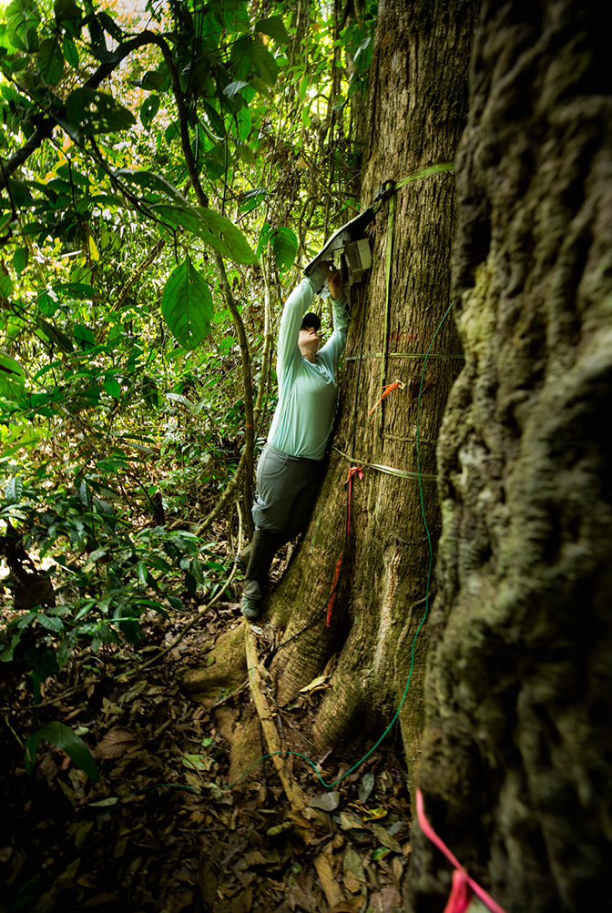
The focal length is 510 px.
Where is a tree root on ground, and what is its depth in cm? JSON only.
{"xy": [270, 725], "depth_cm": 229.4}
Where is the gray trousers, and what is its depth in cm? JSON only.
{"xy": [285, 492], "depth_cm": 263.0}
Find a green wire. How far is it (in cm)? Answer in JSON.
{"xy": [421, 623], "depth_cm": 208.4}
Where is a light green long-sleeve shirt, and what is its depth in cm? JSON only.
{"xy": [306, 377], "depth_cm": 262.6}
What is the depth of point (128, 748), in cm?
220.0
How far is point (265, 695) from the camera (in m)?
2.424
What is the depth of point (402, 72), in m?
2.051
